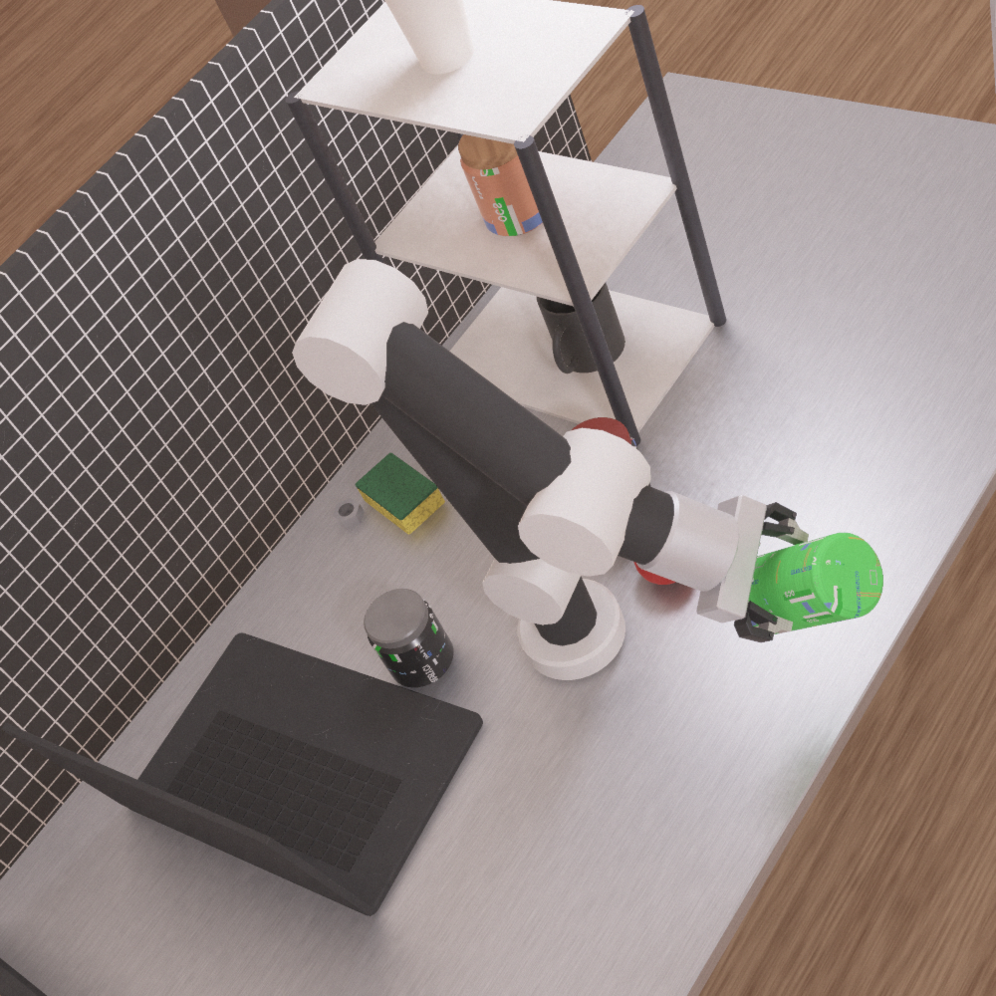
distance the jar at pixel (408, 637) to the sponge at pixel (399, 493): 0.3m
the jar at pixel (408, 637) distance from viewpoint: 1.6m
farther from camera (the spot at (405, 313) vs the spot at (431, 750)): the spot at (431, 750)
